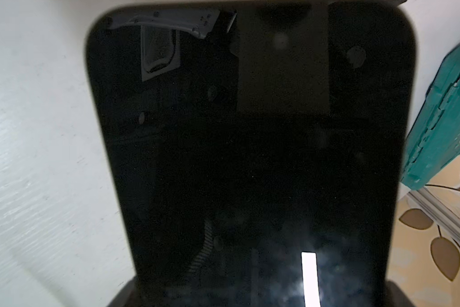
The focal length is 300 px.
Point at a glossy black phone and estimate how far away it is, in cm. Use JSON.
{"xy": [253, 99], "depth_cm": 7.1}
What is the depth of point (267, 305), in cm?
8.8
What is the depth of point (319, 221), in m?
0.079
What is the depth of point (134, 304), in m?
0.085
